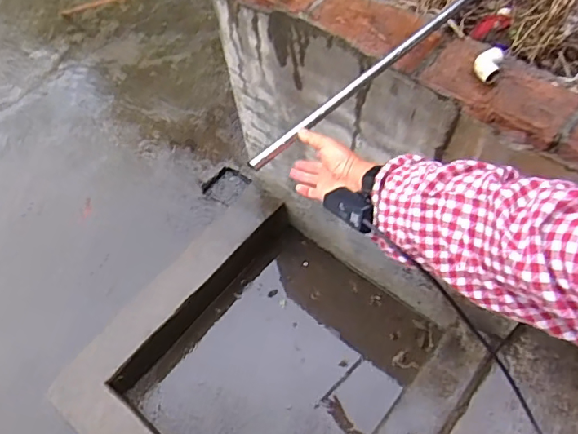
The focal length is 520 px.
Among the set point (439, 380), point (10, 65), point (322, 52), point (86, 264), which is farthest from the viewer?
point (10, 65)

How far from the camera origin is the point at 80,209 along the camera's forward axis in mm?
1811

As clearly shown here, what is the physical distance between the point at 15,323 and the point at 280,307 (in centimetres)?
86.6

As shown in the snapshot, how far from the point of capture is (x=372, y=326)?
1533 millimetres

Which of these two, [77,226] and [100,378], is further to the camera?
[77,226]

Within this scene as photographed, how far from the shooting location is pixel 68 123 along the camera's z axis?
193.0 centimetres

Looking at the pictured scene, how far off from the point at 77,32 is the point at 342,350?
171.5cm

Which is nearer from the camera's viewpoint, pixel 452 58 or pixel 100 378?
pixel 452 58

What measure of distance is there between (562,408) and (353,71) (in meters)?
0.94

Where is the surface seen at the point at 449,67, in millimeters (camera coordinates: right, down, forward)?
(267, -249, 865)

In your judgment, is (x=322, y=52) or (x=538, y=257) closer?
(x=538, y=257)

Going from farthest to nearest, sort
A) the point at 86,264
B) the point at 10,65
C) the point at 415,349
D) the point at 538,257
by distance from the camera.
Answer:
1. the point at 10,65
2. the point at 86,264
3. the point at 415,349
4. the point at 538,257

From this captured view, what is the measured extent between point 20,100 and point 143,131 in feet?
1.75

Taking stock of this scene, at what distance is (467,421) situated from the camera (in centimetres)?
124.7

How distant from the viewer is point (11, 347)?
1637mm

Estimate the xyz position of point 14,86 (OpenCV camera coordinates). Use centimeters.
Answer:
(-108.3, -51.3, 205.2)

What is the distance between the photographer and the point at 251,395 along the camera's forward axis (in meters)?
1.46

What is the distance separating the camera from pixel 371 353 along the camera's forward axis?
1.50 meters

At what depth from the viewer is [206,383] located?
147.4 cm

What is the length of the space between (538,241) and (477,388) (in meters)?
1.04

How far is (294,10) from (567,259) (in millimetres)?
765

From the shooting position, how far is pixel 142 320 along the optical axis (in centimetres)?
142.8

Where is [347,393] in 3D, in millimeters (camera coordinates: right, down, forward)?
(162, 490, 1442)
